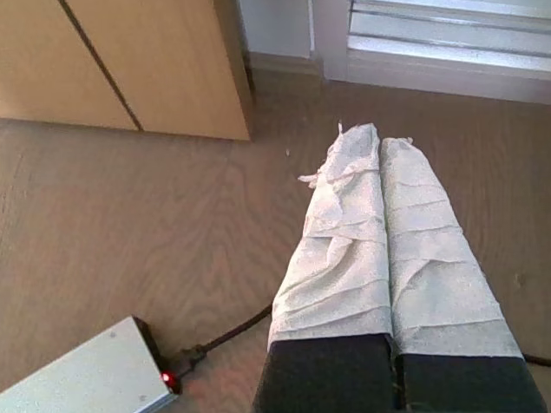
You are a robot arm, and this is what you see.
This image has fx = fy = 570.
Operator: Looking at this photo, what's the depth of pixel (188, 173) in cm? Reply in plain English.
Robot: The scene depth at pixel (188, 173) is 81.3 cm.
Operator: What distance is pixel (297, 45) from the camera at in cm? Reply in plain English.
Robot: Pixel (297, 45) has a depth from the camera of 77.1 cm.
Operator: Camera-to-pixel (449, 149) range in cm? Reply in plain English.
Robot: Pixel (449, 149) has a depth from the camera of 79.4 cm.
